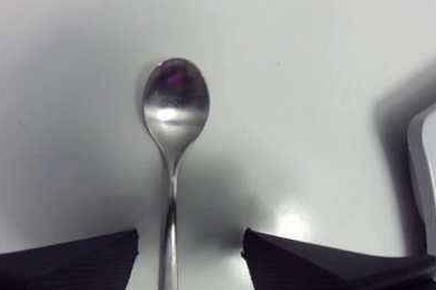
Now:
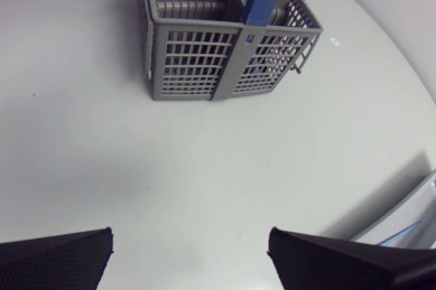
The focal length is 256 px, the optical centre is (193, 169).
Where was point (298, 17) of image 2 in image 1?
out of view
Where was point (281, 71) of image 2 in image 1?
out of view
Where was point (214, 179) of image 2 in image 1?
out of view
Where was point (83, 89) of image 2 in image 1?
out of view
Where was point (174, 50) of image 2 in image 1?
out of view
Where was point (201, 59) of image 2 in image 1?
out of view
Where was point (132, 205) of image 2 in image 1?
[79, 30]
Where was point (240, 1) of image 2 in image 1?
out of view
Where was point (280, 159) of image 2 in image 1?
out of view
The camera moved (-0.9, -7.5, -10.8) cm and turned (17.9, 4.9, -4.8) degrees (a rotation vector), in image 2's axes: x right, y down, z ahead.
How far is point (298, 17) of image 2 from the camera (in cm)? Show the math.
Match in image 1: out of view, so can't triangulate
Depth by eye: about 20.4 cm
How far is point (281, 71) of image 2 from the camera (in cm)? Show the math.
Match in image 1: out of view, so can't triangulate
Depth by eye: about 24.6 cm
